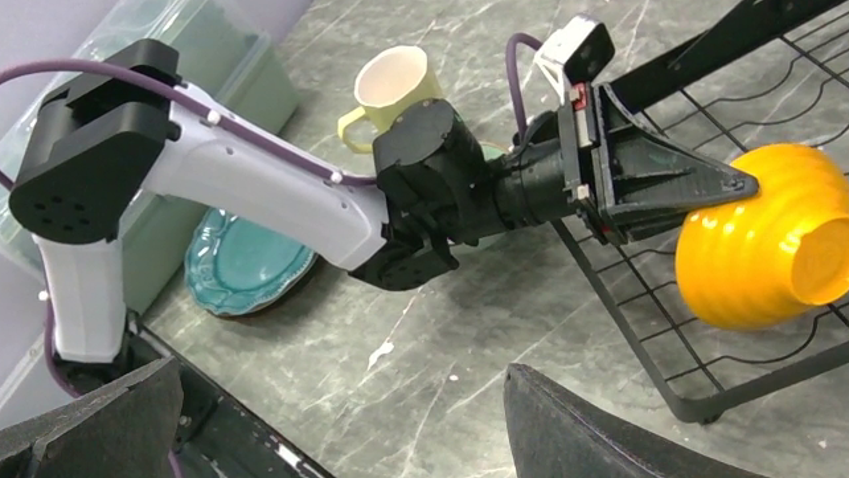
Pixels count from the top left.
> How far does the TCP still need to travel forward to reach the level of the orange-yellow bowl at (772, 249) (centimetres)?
15.5
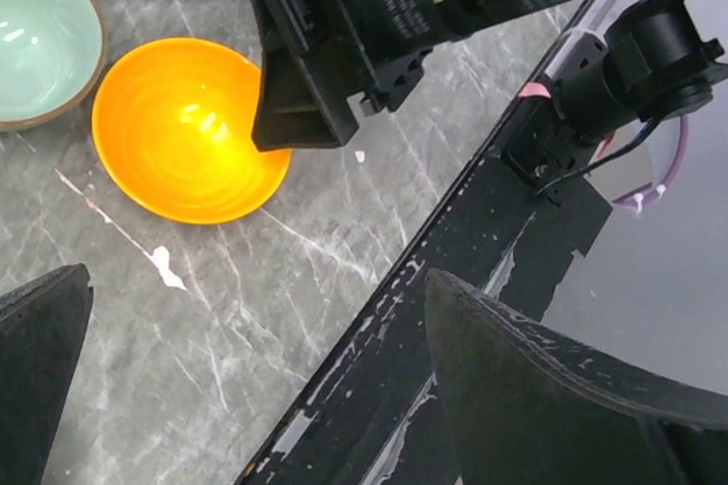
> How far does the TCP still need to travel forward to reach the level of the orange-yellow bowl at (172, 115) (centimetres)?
21.4
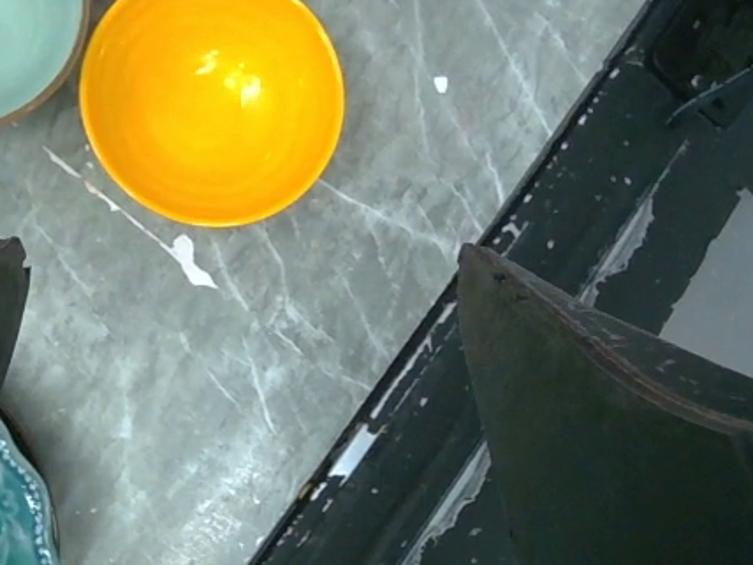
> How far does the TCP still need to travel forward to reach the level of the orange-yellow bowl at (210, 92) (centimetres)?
19.7
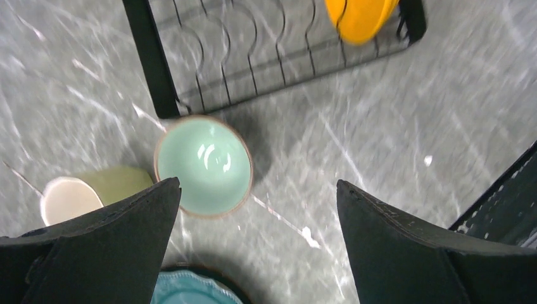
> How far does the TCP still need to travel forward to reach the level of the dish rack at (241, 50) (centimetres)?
24.1
